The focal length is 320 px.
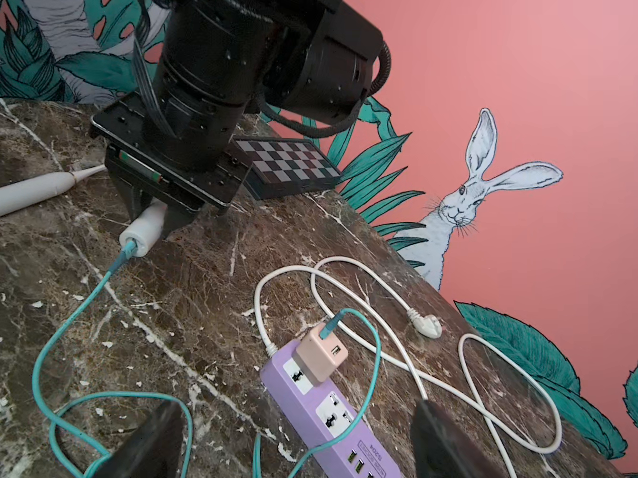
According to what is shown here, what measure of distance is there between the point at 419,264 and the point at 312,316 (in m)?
0.36

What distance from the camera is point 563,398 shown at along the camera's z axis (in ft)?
2.08

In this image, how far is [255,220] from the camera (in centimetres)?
51.2

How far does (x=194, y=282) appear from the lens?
0.37m

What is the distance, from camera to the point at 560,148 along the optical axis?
1.814ft

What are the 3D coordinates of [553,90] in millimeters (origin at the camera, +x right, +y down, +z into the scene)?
(372, -223, 540)

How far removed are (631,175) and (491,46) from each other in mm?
282

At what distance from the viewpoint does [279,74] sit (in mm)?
195

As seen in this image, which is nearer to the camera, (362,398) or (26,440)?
(26,440)

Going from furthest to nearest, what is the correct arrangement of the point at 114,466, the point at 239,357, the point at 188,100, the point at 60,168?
the point at 60,168 → the point at 239,357 → the point at 188,100 → the point at 114,466

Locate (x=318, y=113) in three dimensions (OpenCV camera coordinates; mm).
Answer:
(-1, -78, 213)

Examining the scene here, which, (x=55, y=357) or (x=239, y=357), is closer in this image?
(x=55, y=357)

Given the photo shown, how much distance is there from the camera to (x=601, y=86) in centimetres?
51.2

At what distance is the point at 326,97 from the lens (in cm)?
20.4

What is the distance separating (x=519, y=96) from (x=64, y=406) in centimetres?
71.5

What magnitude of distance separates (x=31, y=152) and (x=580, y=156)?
0.80 metres

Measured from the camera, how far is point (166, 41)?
165 mm

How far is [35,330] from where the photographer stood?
10.02 inches

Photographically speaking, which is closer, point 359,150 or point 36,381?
point 36,381

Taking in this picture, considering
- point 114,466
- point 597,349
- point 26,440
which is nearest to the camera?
point 114,466

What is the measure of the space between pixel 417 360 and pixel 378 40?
1.370ft

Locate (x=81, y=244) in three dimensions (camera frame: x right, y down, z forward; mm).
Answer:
(-258, 6, 326)
